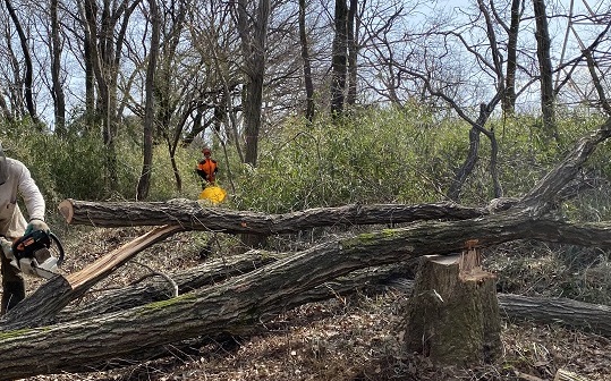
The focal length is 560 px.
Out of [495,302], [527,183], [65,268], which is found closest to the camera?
[495,302]

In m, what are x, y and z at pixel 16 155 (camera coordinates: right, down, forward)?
(-4.96, -0.60, 9.67)

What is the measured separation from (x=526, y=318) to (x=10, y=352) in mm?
3520

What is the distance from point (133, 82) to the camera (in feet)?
49.3

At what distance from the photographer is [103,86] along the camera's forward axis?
43.1ft

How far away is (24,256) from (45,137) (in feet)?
24.6

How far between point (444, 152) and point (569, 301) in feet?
10.0

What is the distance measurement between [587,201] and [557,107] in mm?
1997

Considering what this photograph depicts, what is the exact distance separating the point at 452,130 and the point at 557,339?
4.08 meters

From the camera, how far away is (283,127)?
10312 mm

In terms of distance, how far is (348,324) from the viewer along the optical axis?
172 inches

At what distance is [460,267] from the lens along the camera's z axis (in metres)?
3.77

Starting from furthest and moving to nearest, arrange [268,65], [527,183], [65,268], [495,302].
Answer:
[268,65]
[65,268]
[527,183]
[495,302]

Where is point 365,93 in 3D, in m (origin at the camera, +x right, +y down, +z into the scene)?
(0.98, -1.58, 9.11)

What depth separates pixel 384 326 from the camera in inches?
167

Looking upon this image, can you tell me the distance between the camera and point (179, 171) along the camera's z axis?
13182 millimetres

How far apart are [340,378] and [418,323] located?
62 centimetres

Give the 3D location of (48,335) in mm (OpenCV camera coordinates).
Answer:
(-1582, 887, 3500)

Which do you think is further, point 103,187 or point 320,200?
point 103,187

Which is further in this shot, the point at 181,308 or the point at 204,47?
the point at 204,47

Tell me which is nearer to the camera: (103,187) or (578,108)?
(578,108)

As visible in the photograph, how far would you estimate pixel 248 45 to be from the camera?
31.5ft

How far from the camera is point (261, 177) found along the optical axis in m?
7.37
